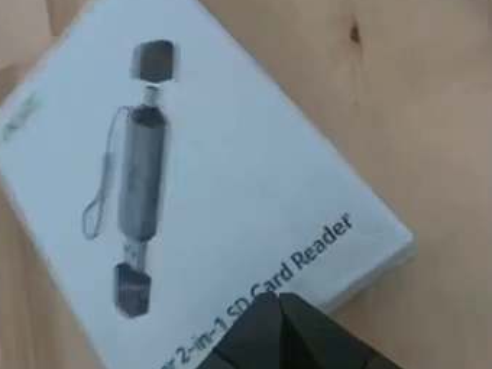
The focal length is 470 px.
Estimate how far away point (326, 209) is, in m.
0.108
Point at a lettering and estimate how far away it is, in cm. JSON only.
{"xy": [313, 249], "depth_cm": 10.8}
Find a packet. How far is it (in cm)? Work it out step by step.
Location: (190, 184)
Endpoints: (64, 293), (283, 93)
Size in the image = √((283 - 64)² + (293 - 93)²) = 297 px
Real size ≈ 8.3 cm
Depth = focal length · real size / size in the image = 470 · 8.3 / 297 = 13.1 cm
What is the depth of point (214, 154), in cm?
12.2
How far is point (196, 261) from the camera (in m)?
0.120
